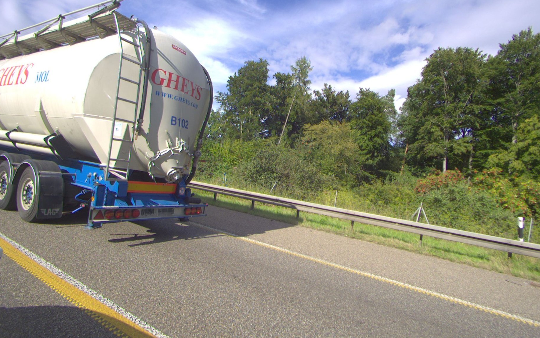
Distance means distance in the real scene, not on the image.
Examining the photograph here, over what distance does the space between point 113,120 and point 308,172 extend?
49.6 ft

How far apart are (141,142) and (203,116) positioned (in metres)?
1.27

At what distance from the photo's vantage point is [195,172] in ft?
19.7

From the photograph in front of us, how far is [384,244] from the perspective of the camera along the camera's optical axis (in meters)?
7.98

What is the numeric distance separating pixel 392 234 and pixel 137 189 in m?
8.26

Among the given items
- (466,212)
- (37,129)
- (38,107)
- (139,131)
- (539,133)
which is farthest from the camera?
(539,133)

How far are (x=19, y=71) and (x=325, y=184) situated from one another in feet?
53.7

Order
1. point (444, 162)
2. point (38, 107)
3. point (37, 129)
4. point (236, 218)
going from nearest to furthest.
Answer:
point (38, 107) < point (37, 129) < point (236, 218) < point (444, 162)

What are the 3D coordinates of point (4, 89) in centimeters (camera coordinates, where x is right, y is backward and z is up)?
(-568, -635, 164)

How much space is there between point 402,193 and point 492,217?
4270 mm

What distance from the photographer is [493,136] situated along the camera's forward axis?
47.9 m

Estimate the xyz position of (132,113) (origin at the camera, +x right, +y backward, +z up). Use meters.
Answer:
(-2.21, -4.70, 0.86)

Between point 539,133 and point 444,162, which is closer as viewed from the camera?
point 539,133

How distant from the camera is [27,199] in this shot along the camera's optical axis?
18.6 feet

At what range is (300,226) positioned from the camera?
939 cm

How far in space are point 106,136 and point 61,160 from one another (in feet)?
7.62

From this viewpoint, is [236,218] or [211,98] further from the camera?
[236,218]

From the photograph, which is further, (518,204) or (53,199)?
(518,204)

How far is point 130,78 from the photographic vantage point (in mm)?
4392

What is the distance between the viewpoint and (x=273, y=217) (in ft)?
33.1

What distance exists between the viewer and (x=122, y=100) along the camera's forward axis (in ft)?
15.1

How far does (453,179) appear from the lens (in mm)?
16395

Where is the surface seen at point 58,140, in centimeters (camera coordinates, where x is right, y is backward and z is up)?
(-371, -516, 48)
